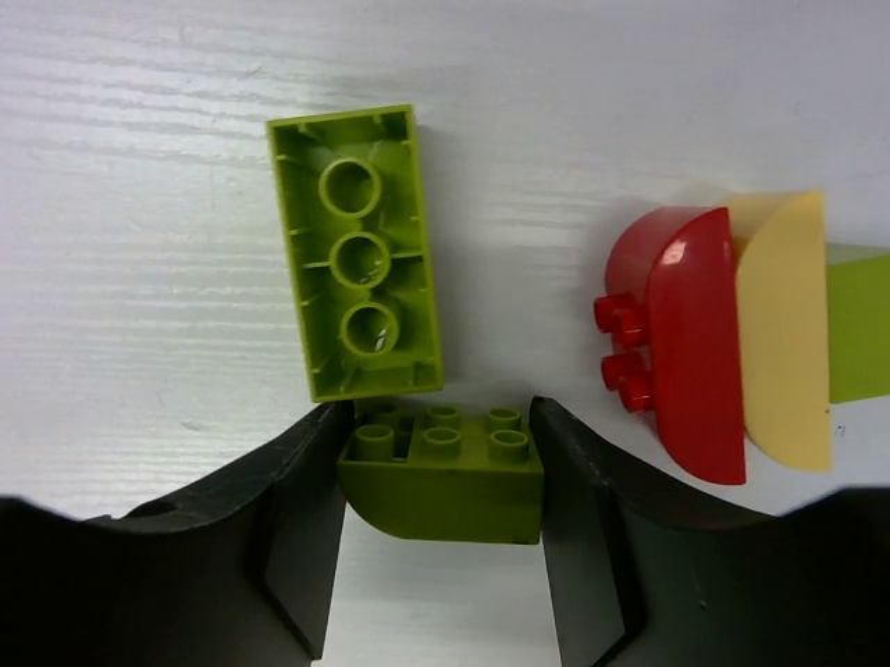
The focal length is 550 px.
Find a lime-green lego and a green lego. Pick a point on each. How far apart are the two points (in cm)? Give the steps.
Lime-green lego: at (348, 167), depth ≈ 12.1 cm
Green lego: at (857, 267), depth ≈ 11.3 cm
Gap across the image ≈ 11.0 cm
Depth gap = 12.1 − 11.3 = 0.8 cm
Distance = √(gap across the image² + depth gap²) = √(11.0² + 0.8²) = 11.0 cm
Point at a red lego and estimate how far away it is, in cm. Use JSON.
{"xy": [665, 309], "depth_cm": 11.4}
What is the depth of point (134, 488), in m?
0.157
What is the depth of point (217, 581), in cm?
6.4
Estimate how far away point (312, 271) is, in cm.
12.7
